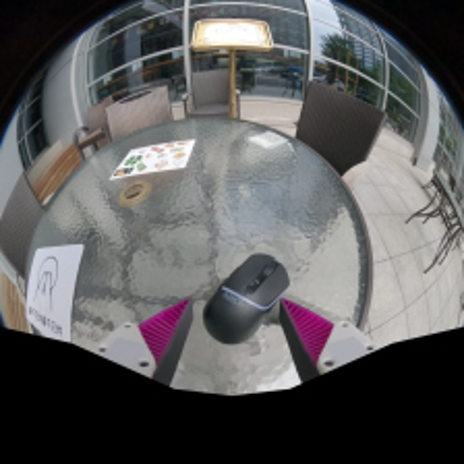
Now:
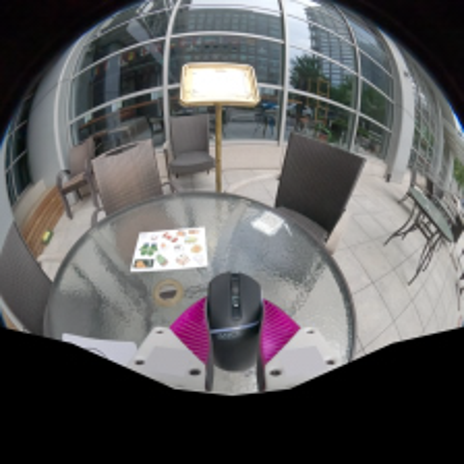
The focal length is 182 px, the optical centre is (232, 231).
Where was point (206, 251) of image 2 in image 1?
[188, 157]
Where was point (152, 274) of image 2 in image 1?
[127, 179]
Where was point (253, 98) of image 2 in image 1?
[267, 44]
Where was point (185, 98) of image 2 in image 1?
[196, 44]
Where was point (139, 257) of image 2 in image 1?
[122, 167]
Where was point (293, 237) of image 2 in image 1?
[295, 154]
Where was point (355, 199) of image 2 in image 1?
[380, 171]
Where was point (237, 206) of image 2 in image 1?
[237, 126]
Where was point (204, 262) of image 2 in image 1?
[182, 164]
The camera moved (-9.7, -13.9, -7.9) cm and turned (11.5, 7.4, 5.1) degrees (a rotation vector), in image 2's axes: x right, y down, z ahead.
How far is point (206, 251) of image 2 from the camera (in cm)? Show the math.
Match in image 1: (188, 157)
Lens distortion: too large to triangulate
Estimated depth ~ 49.1 cm
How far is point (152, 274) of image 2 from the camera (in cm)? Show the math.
Match in image 1: (127, 179)
Lens distortion: too large to triangulate
Estimated depth ~ 42.5 cm
